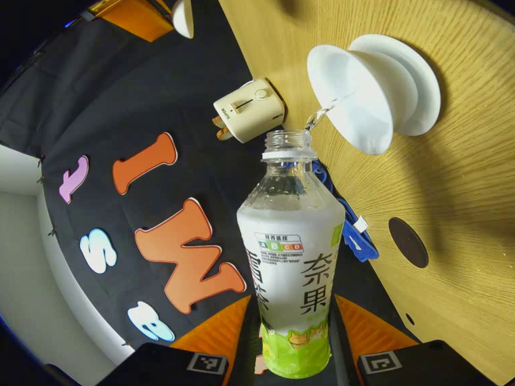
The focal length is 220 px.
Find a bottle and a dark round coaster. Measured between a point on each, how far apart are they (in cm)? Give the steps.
Bottle: pixel (289, 213), depth ~ 8.9 cm
Dark round coaster: pixel (403, 233), depth ~ 28.5 cm
Offset in the image plane ~ 17.0 cm
Depth offset = 28.5 - 8.9 = 19.6 cm
Total distance = sqrt(offset in the image plane**2 + depth offset**2) = sqrt(17.0**2 + 19.6**2) = 25.9 cm
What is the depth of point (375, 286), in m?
0.621
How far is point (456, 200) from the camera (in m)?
0.141
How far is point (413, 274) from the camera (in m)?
0.333
